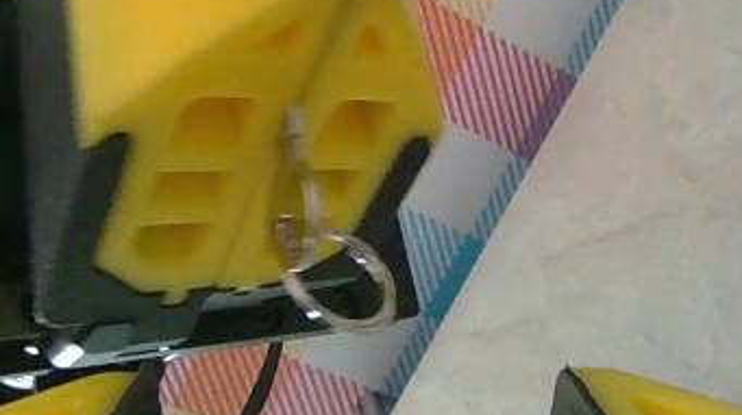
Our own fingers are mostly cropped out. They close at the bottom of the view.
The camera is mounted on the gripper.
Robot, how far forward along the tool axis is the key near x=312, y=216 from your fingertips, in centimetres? 3.1
